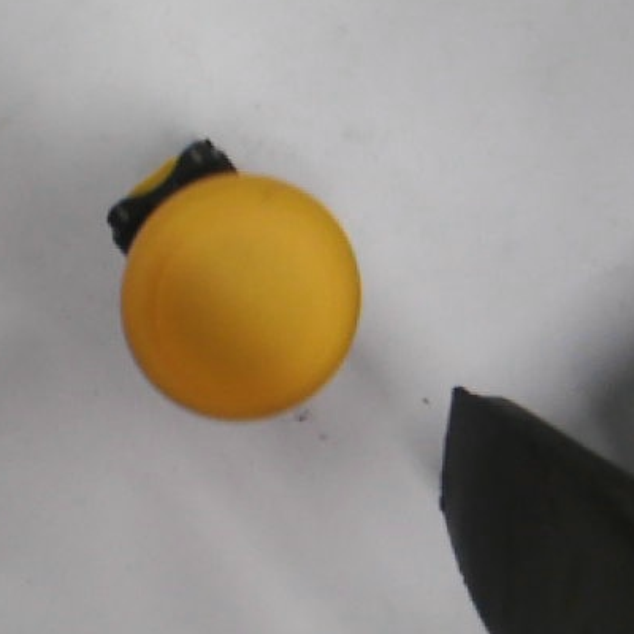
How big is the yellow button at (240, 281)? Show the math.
Real size ≈ 3.8 cm
Endpoints: (240, 175), (240, 417)
Size in the image = 417 − 175 = 242 px
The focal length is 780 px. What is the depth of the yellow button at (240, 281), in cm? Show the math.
Distance from the camera = focal length × real size / size in the image = 780 × 3.8 / 242 = 12.2 cm
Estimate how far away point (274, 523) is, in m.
0.211
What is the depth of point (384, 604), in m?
0.218
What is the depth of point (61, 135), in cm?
18.6
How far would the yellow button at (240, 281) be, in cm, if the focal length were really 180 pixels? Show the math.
Distance from the camera = focal length × real size / size in the image = 180 × 3.8 / 242 = 2.8 cm
